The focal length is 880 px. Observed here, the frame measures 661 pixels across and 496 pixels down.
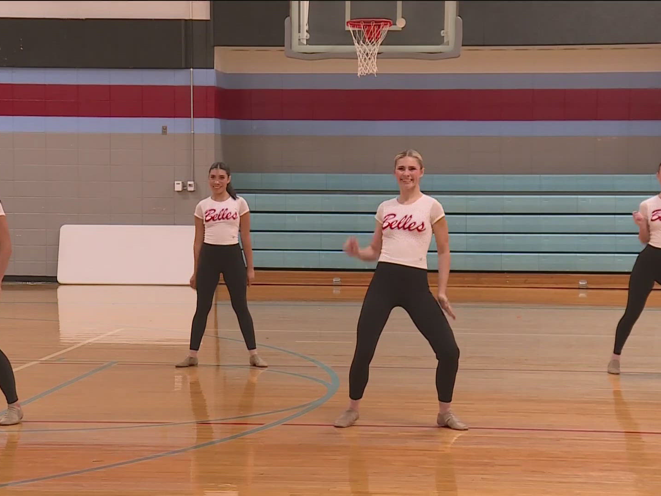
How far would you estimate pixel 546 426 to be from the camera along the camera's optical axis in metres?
5.67

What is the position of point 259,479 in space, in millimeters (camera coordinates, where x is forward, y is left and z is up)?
(4579, 372, -1205)

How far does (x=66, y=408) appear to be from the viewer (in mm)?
6135

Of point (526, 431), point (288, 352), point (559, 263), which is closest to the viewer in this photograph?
point (526, 431)

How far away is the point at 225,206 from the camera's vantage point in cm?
751

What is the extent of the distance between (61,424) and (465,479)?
2683 mm

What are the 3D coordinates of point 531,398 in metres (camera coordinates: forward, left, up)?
(6.49, -1.49, -1.11)

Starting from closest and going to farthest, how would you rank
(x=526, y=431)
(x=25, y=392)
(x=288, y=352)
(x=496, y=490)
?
(x=496, y=490)
(x=526, y=431)
(x=25, y=392)
(x=288, y=352)

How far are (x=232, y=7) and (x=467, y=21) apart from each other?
11.8 ft

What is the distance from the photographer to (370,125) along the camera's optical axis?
14999 mm

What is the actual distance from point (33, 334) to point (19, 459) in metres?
4.62

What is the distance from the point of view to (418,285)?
5.39 metres

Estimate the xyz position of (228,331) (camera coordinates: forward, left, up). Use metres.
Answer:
(9.56, 1.11, -0.91)

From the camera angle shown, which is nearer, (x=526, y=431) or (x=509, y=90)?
(x=526, y=431)

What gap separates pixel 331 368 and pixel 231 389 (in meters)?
1.15

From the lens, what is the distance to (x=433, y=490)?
441 centimetres

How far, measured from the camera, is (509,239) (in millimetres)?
13770

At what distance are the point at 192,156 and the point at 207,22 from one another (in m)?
2.10

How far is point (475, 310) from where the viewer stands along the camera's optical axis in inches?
442

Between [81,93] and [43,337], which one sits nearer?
[43,337]

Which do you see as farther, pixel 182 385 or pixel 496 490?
pixel 182 385

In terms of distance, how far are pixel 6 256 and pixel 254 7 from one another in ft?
28.9

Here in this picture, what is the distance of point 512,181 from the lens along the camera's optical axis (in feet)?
47.3
